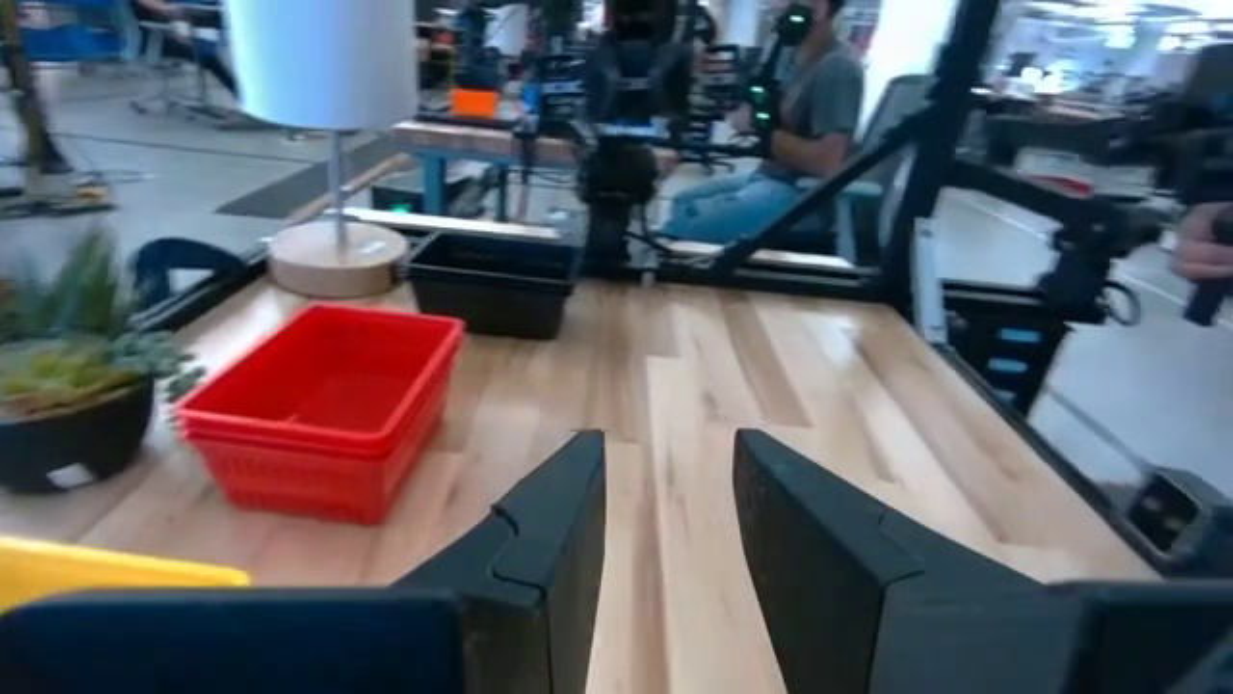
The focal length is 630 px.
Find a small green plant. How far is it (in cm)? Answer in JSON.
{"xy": [74, 357], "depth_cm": 33.7}
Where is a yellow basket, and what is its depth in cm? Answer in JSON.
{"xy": [45, 569], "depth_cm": 22.4}
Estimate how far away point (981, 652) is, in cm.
4.7
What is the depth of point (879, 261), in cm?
80.5
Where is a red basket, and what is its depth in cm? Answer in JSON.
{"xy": [318, 432], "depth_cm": 32.0}
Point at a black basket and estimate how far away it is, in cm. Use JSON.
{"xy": [498, 282], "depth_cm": 56.0}
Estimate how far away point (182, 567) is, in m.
0.23
